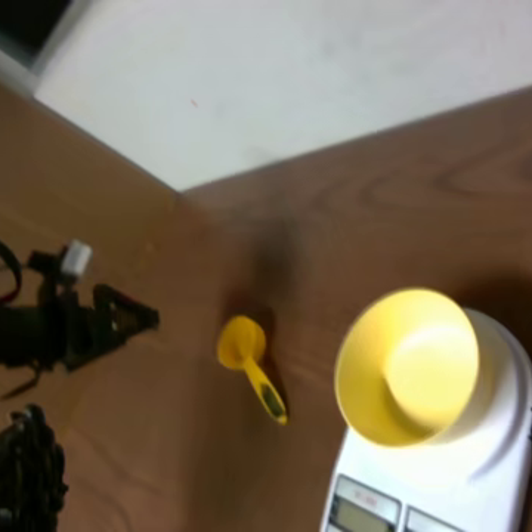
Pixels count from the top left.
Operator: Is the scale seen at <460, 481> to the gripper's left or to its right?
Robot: Right!
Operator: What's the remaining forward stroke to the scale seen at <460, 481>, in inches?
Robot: That'd be 6.7 in.
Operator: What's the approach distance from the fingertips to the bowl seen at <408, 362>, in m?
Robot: The bowl seen at <408, 362>: 0.251 m.
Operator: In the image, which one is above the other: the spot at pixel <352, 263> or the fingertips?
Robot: In the image, the spot at pixel <352, 263> is above the fingertips.
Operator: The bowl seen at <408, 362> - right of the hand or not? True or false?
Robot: True.
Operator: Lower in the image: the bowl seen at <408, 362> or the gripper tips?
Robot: In the image, the gripper tips appear lower than the bowl seen at <408, 362>.
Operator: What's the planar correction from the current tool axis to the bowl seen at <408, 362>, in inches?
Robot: The gripper should go 4.1 in to the right and 6.5 in down.
